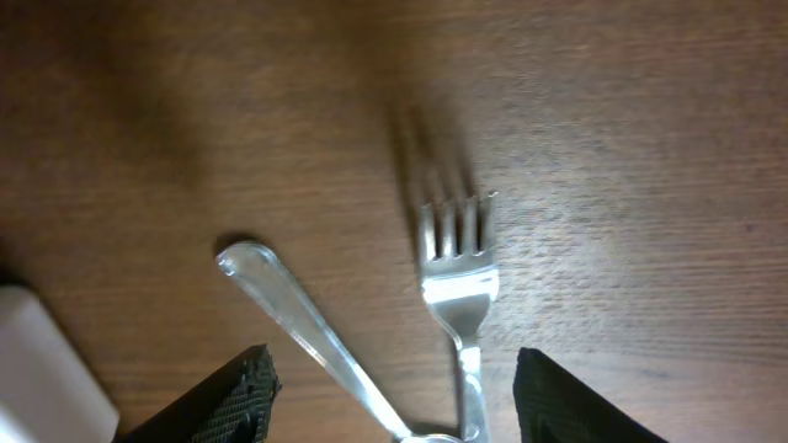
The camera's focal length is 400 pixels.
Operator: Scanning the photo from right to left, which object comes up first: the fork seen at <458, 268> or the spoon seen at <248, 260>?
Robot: the fork
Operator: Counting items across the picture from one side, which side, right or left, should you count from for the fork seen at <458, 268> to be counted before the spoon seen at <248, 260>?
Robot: right
